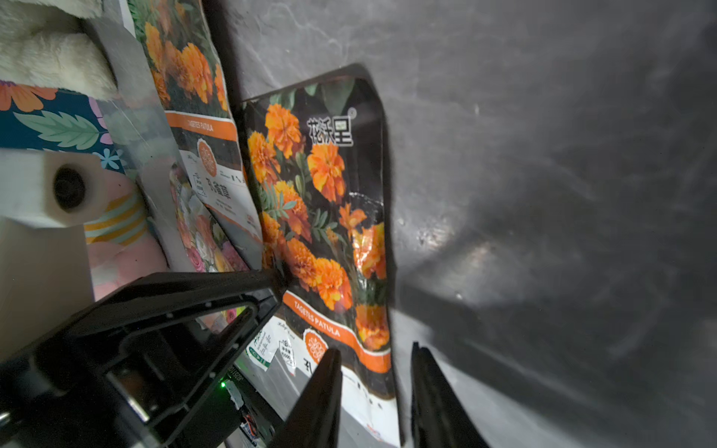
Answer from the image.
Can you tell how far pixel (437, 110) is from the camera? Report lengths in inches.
About 2.8 inches.
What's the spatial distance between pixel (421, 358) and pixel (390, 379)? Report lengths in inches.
About 1.8 inches.
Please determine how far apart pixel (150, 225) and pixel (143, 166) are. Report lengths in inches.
It comes to 4.4 inches.
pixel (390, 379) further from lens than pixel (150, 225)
No
